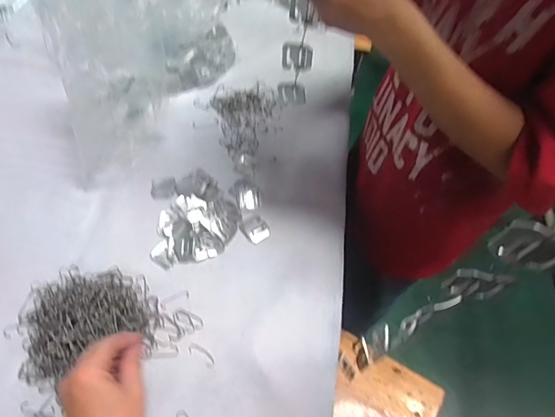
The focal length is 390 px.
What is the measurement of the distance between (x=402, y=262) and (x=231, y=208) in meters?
0.331

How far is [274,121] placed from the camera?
78.6cm

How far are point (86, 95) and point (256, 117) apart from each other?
0.308 m

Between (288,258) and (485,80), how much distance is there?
333mm

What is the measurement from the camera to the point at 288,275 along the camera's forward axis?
595 millimetres

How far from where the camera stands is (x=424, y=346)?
1.397 m

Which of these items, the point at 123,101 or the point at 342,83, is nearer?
the point at 123,101

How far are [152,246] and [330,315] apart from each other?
0.282 meters

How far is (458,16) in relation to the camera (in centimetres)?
45.0

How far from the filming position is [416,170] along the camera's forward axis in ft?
1.853

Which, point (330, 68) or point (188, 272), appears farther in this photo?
point (330, 68)

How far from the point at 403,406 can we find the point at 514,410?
0.909 meters

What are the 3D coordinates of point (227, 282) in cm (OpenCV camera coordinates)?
(-7.6, 11.0, 57.0)

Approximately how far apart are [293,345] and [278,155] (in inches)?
13.82

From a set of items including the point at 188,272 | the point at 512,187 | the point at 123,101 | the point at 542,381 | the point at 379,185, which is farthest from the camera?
the point at 542,381

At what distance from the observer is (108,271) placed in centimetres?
54.9

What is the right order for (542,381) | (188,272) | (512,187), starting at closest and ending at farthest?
(512,187)
(188,272)
(542,381)

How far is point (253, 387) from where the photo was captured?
482 mm

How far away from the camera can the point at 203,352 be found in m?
0.502

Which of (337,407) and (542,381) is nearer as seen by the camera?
(337,407)

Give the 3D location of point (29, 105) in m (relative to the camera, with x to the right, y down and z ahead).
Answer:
(-0.482, -0.197, 0.743)

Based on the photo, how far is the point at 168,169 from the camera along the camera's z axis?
0.675m

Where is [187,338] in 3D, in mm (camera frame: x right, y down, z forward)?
(-124, 177, 509)
